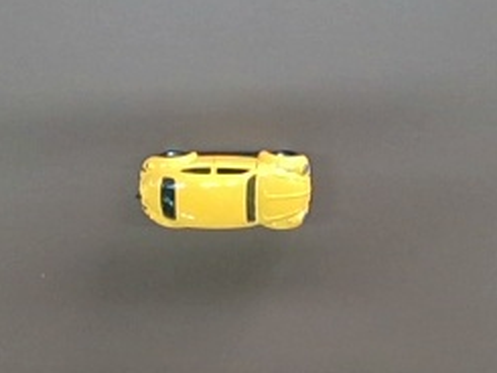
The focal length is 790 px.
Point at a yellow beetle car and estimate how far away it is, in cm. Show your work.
Location: (199, 191)
Endpoints: (138, 189), (311, 189)
Size in the image = 311 − 138 = 173 px
Physical size ≈ 10.5 cm
Depth = focal length × physical size ÷ size in the image = 790 × 10.5 ÷ 173 = 47.9 cm
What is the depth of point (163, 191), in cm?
47.2
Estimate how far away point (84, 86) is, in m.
0.49
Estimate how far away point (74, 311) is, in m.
0.53
